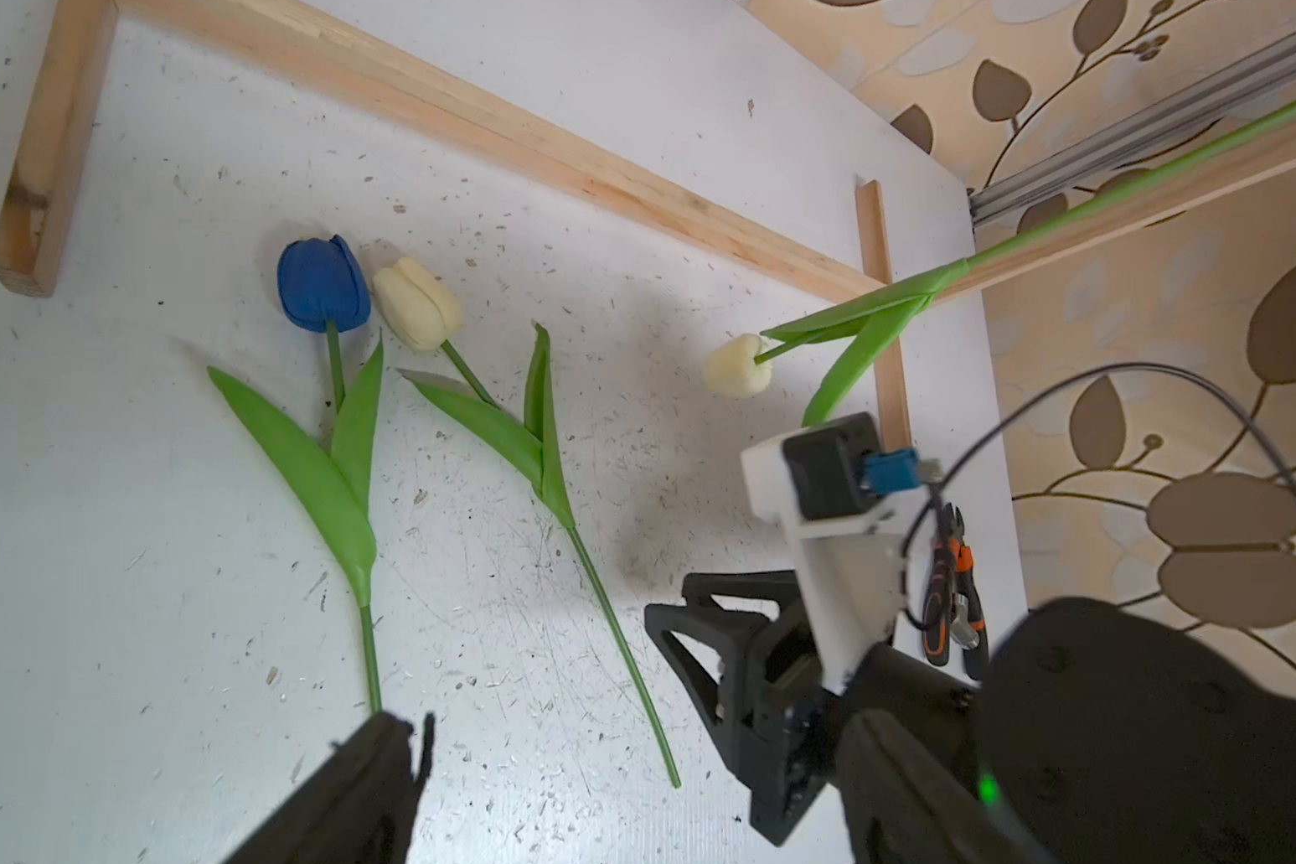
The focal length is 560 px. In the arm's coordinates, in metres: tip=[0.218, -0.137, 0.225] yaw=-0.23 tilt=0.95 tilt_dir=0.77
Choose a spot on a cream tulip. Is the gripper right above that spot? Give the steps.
Cream tulip: pixel (417, 304)
Where the gripper would land: (360, 652)
Offset right in the picture ~ 0.004 m
Offset up in the picture ~ 0.159 m
Picture right, in the arm's axes = (cos(yaw), sin(yaw)) = (cos(-0.23), sin(-0.23)) = (0.974, -0.228)
Picture up, in the arm's axes = (-sin(yaw), cos(yaw)) = (0.228, 0.974)
Move = offset right * picture right + offset up * picture up = 0.004 * (0.974, -0.228) + 0.159 * (0.228, 0.974) = (0.040, 0.154) m
Target = tip + move = (0.218, -0.137) + (0.040, 0.154) = (0.258, 0.017) m
Distance to move = sqrt(0.040**2 + 0.154**2) = 0.159 m
Lined up (within 0.02 m)? 0.159 >= 0.02, so no
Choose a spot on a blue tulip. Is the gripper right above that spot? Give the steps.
Blue tulip: pixel (322, 283)
Where the gripper would land: (360, 652)
Offset right in the picture ~ -0.040 m
Offset up in the picture ~ 0.156 m
Picture right, in the arm's axes = (cos(yaw), sin(yaw)) = (cos(-0.23), sin(-0.23)) = (0.974, -0.228)
Picture up, in the arm's axes = (-sin(yaw), cos(yaw)) = (0.228, 0.974)
Move = offset right * picture right + offset up * picture up = -0.040 * (0.974, -0.228) + 0.156 * (0.228, 0.974) = (-0.003, 0.161) m
Target = tip + move = (0.218, -0.137) + (-0.003, 0.161) = (0.215, 0.024) m
Distance to move = sqrt((-0.003)**2 + 0.161**2) = 0.161 m
Lined up (within 0.02 m)? 0.161 >= 0.02, so no
